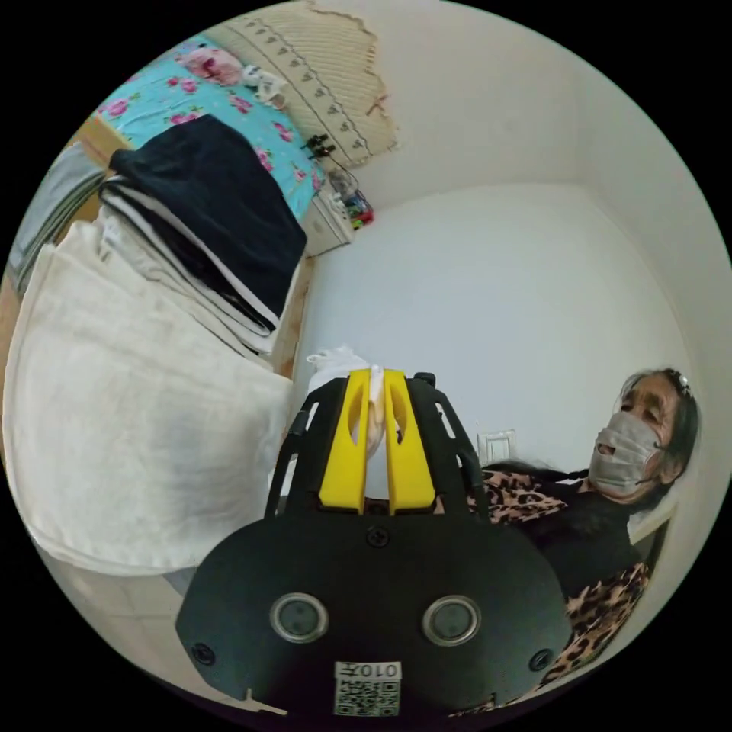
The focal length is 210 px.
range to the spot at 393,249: 131.4 centimetres
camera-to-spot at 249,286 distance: 28.4 centimetres
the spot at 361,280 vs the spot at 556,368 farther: the spot at 361,280
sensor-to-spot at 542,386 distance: 71.1 centimetres
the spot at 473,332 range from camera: 91.5 centimetres
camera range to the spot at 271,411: 31.0 centimetres
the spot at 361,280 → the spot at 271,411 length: 121.6 centimetres
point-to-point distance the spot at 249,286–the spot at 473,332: 92.4 centimetres
